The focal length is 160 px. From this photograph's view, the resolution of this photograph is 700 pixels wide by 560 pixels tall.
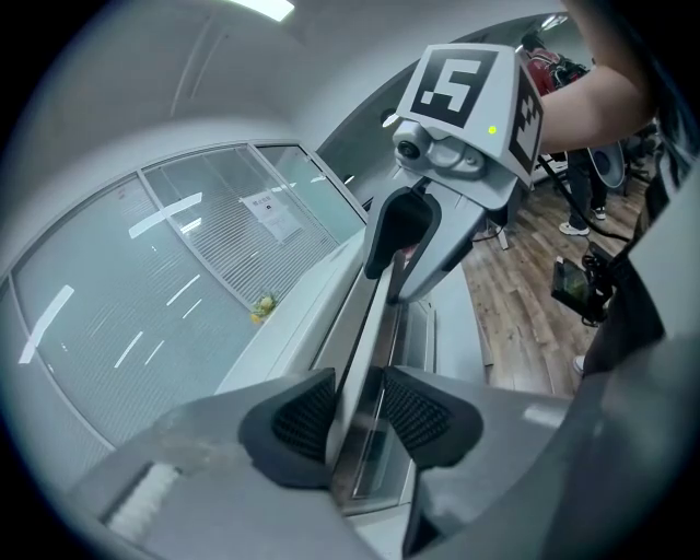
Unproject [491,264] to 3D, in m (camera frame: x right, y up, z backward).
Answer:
(1.218, 0.172, -1.209)

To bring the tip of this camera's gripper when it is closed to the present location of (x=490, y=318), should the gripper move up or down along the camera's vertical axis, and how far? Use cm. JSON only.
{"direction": "down", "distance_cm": 18.8}

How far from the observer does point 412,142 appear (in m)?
0.09

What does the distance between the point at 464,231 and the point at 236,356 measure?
3.457 ft

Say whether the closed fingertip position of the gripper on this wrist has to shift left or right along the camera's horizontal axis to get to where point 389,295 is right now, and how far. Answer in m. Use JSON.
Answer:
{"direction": "right", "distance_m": 0.025}

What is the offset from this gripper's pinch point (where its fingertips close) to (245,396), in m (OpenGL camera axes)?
(-0.055, 0.004, 0.054)

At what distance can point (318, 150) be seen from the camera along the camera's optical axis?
2.05 metres

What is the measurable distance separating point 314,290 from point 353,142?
4.57m

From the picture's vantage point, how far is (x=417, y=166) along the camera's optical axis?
10.8cm

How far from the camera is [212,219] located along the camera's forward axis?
0.85 metres

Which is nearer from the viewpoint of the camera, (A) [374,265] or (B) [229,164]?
(A) [374,265]

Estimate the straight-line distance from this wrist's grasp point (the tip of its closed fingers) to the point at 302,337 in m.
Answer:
0.06

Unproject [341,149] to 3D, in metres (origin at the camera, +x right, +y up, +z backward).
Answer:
(-0.289, 3.255, -3.349)

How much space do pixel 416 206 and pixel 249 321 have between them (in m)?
1.03

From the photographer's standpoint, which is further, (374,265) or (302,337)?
(374,265)

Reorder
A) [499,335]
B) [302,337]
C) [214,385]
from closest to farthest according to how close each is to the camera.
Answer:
1. [302,337]
2. [214,385]
3. [499,335]

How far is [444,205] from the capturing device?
9.9cm

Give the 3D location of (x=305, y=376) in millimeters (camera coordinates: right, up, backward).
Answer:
(-29, -56, -89)

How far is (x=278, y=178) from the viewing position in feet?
4.52

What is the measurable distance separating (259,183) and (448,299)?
5.422ft

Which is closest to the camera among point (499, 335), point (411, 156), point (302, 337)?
point (411, 156)

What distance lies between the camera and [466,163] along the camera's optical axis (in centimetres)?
7.5

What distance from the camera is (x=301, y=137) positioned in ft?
6.34

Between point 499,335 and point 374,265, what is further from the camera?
point 499,335

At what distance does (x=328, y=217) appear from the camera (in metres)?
1.87

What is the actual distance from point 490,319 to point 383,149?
4.48m

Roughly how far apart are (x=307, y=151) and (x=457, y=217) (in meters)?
2.72
